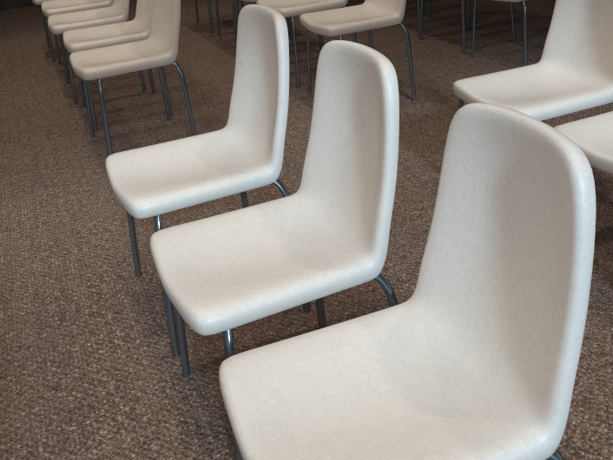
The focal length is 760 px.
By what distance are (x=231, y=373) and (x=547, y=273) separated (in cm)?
58

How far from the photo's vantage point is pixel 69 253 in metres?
2.88

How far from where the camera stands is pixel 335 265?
1.70 m

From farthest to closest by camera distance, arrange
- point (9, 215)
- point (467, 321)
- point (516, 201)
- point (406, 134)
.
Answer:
point (406, 134), point (9, 215), point (467, 321), point (516, 201)

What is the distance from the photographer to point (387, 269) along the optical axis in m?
2.57

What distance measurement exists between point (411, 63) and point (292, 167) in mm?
1031

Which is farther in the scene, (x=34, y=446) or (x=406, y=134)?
(x=406, y=134)

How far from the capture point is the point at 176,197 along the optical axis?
211 cm

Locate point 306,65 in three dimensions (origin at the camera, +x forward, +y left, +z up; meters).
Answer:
(4.90, 0.00, 1.07)

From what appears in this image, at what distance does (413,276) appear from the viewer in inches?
99.2

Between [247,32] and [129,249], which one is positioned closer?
[247,32]

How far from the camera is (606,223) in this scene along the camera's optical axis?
8.88 ft

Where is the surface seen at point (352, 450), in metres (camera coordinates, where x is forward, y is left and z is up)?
(1.24, -0.07, -0.33)

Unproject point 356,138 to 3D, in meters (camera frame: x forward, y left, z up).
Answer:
(1.84, -0.12, 0.22)

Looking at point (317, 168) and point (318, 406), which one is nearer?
point (318, 406)

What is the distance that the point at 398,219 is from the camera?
2881 millimetres

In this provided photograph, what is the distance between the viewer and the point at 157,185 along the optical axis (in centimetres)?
220

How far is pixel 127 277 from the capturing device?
2.69m

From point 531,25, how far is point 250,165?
12.4 feet

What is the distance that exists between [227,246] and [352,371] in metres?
0.57

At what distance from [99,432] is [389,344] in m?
0.93

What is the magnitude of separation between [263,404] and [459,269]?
43cm

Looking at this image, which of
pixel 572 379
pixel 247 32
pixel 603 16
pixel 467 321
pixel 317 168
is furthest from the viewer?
pixel 603 16
